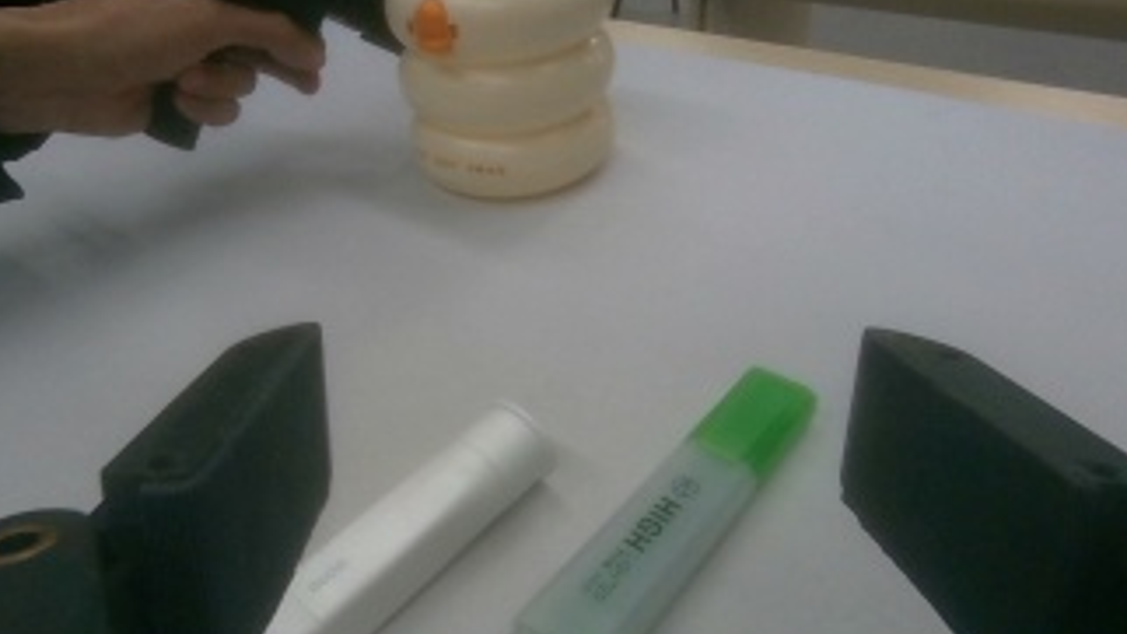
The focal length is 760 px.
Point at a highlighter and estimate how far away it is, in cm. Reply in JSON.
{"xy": [582, 625], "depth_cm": 17.4}
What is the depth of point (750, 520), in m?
0.210
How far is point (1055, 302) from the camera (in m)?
0.270
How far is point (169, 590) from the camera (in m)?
0.065
